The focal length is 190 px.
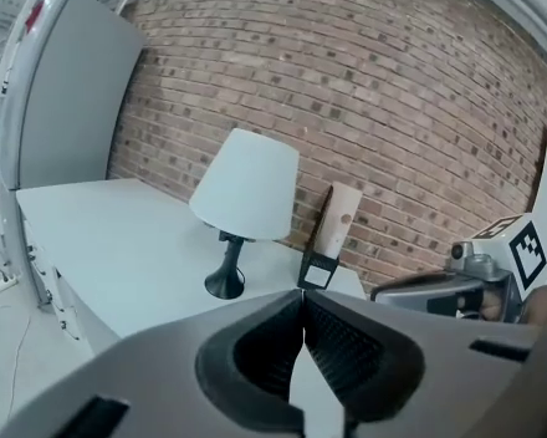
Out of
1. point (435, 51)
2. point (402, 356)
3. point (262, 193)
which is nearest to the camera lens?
point (402, 356)

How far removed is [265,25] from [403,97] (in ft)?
2.219

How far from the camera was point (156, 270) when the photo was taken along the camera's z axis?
43.3 cm

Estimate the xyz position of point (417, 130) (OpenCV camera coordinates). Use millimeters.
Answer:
(560, -344, 561)

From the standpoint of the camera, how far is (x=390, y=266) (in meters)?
0.723

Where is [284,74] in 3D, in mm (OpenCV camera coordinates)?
(28, -579, 628)

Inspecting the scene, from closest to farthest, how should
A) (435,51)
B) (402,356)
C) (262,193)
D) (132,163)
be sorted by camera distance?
(402,356), (262,193), (435,51), (132,163)

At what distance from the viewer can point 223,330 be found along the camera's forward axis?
0.067 meters

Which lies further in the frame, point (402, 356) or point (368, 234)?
point (368, 234)

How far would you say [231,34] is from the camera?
62.4 cm

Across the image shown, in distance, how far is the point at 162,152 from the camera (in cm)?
83.8

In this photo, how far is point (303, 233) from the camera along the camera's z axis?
772mm

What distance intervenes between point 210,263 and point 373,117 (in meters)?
0.762

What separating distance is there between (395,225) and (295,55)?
0.823m

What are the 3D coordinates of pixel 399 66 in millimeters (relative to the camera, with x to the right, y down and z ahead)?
(494, -610, 507)

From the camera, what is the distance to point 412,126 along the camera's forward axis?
1.845ft

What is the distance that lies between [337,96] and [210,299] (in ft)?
2.568

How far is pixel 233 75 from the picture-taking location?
674 mm

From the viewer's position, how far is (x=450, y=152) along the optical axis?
1.782 feet

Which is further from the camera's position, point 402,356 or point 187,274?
point 187,274

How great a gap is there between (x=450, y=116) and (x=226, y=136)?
961 mm

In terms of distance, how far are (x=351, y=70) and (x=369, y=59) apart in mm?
99

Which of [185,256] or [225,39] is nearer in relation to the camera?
[185,256]
